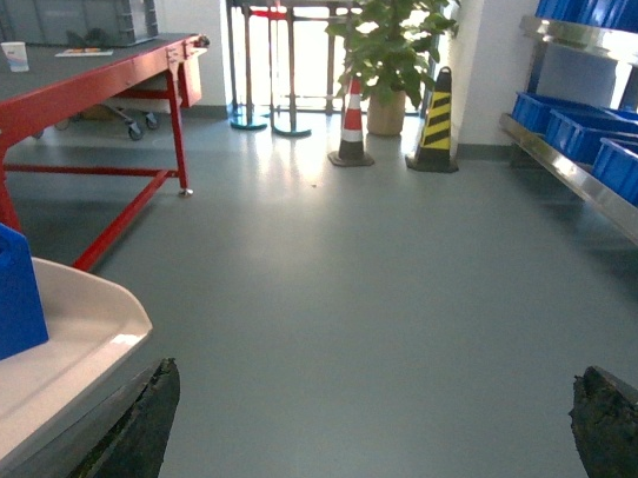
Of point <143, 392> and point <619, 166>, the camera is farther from point <619, 166>.
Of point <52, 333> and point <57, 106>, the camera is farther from point <57, 106>.
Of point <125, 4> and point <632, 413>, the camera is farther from point <125, 4>.
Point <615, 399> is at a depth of 3.4 in.
